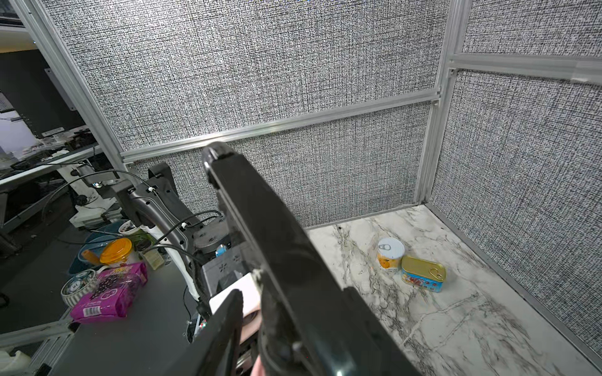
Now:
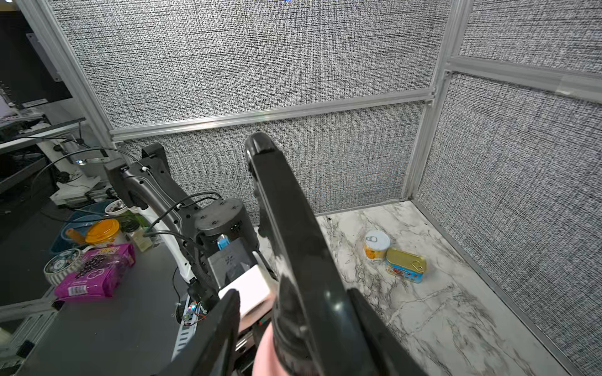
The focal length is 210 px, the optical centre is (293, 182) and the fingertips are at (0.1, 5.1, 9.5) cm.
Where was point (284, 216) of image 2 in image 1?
[258, 225]
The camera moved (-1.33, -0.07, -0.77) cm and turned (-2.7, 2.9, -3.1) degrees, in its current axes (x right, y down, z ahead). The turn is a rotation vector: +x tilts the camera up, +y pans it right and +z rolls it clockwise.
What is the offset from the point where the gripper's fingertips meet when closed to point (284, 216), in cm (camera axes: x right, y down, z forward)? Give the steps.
Same point in image 1: (258, 225)
Lens distortion: small
With the camera's turn undone = (258, 225) rotated by (2.7, -2.9, 3.1) degrees = (245, 213)
Disparity in x = 245 − 284 = -39 px
Pixels from centre = 245 − 293 = -48 px
Depth = (focal length × move right − pixels from centre × move ahead) ÷ disparity = (210 × (-1.33) − (-48) × (-0.77)) ÷ (-39) = (-279.3 − 36.96) ÷ (-39) = -316.26 ÷ (-39) = 8.1 cm
Right of the camera = (x − centre x) × depth ÷ focal length = (284 − 293) × 8.1 ÷ 210 = -0.3 cm
Down from the camera = (y − centre y) × depth ÷ focal length = (216 − 182) × 8.1 ÷ 210 = 1.3 cm
Offset = (right, down, depth) − fingertips = (-0.3, 1.3, 8.1) − (0.1, 5.1, 9.5) = (-0.4, -3.8, -1.4) cm
Would closing now pinch that exact spot? no
